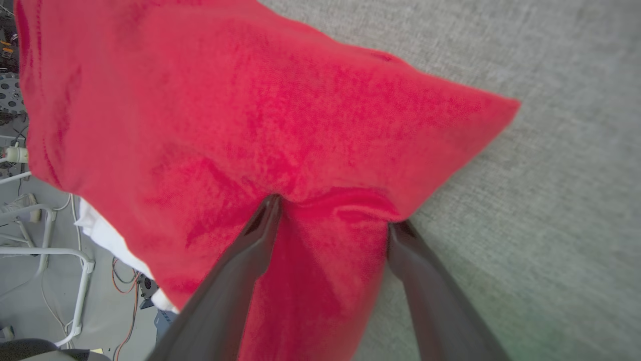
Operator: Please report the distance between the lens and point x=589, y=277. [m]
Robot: It's 0.067 metres away.
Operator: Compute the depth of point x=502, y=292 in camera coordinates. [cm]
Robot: 7.9 centimetres, roughly.
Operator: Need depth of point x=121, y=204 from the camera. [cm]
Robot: Roughly 14.2 centimetres from the viewpoint.
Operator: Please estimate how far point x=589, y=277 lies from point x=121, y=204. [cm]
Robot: Estimated: 20.9 centimetres.
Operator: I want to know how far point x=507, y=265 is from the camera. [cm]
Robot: Depth: 7.9 centimetres.
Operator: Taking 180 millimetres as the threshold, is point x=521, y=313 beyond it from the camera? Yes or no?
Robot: no
